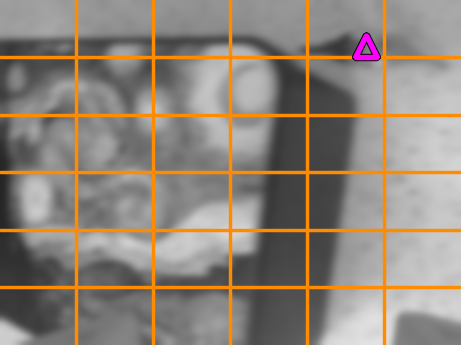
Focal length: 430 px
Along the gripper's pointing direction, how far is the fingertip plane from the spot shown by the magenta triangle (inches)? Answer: 4.9 inches.
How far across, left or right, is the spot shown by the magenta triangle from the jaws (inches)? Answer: Right: 1.8 inches.
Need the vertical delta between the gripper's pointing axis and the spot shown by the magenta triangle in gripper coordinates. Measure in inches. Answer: Up: 1.5 inches.
